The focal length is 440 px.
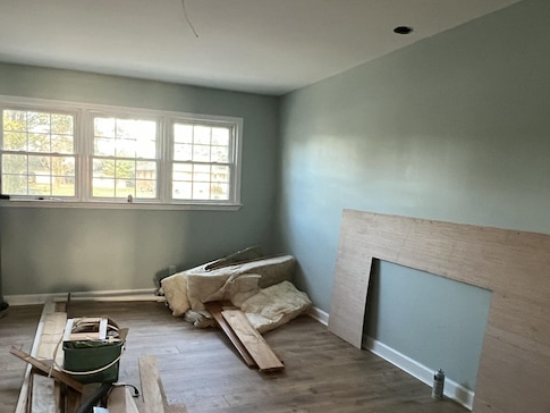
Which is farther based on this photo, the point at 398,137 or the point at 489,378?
the point at 398,137

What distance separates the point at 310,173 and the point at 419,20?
7.26ft

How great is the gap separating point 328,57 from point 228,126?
1.97 meters

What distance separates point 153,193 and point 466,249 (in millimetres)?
3566

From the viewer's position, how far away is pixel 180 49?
12.8 feet

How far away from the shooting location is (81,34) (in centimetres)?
356

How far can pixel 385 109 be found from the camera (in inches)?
155

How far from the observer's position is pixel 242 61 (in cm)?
423

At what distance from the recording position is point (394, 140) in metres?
3.82

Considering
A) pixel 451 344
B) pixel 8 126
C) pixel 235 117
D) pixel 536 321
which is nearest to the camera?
pixel 536 321

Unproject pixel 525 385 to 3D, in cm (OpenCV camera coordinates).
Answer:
(145, 103, 256)

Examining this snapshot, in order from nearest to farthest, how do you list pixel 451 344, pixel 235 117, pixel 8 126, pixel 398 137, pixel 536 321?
pixel 536 321
pixel 451 344
pixel 398 137
pixel 8 126
pixel 235 117

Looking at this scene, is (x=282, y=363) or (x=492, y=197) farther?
(x=282, y=363)

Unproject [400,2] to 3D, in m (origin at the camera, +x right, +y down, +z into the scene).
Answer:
(0.77, -1.25, 2.83)

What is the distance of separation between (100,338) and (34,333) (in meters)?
1.15

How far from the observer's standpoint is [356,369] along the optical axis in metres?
3.50

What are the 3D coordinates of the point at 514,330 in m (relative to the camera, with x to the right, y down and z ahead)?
(1.43, 0.75, 2.68)

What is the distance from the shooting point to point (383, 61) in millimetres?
3962

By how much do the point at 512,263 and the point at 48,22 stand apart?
3.61m

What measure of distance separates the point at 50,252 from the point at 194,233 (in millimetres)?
1638

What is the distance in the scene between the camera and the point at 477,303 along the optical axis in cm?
300

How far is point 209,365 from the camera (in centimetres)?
341

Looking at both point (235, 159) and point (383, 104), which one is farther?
point (235, 159)
